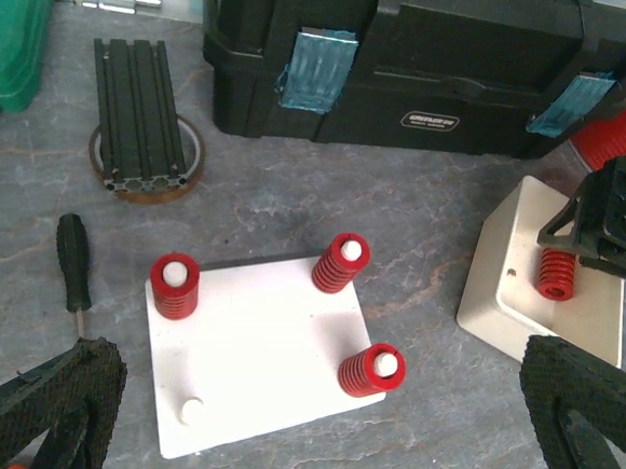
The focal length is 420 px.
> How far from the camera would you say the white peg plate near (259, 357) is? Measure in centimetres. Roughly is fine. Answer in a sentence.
That's 31 centimetres.
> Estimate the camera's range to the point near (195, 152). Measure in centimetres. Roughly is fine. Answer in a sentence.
It's roughly 37 centimetres from the lens.
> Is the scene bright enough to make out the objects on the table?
Yes, it's lit well enough
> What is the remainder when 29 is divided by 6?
Five
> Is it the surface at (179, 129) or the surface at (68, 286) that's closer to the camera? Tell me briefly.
Going with the surface at (68, 286).
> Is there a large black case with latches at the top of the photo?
Yes, a large black case with latches is there.
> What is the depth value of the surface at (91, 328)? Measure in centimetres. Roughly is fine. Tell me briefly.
Close to 30 centimetres.
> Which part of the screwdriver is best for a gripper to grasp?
Its thick black handle
